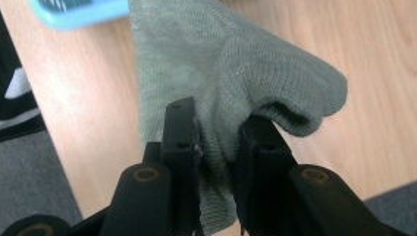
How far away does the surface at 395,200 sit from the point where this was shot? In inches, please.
44.2 inches
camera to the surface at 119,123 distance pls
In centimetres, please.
28.1 centimetres
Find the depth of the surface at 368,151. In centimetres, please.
34.0 centimetres
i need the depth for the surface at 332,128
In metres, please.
0.327 metres
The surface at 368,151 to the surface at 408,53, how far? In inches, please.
4.2 inches
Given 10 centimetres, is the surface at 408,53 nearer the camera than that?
Nope
